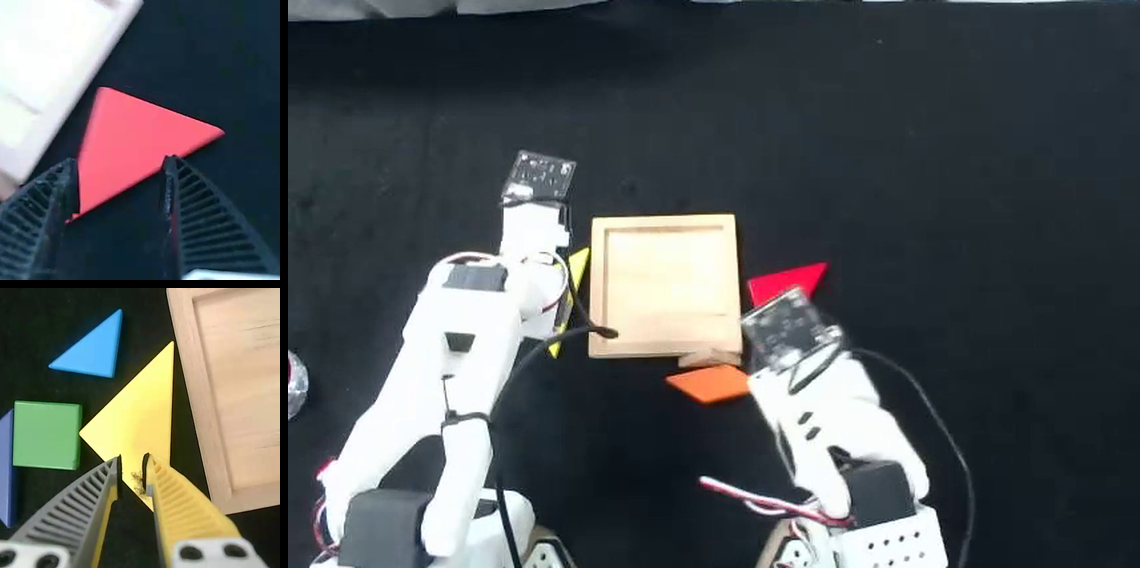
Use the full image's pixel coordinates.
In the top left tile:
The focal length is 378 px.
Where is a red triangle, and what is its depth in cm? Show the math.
Pixel: (137, 137)
Edge pixels: (100, 87), (149, 176)
Size in the image = sqrt((149 - 100)^2 + (176 - 87)^2) = 102 px
Actual size ≈ 4.9 cm
Depth = focal length * actual size / size in the image = 378 * 4.9 / 102 = 18.2 cm
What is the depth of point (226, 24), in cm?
23.3
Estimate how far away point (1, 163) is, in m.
0.158
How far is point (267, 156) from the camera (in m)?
0.204
